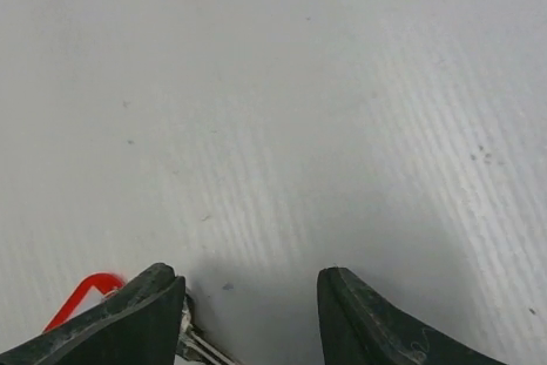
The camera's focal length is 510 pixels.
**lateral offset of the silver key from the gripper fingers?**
17 mm left

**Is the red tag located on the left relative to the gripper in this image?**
Yep

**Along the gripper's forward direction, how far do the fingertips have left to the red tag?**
6 mm

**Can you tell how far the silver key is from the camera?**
156 mm

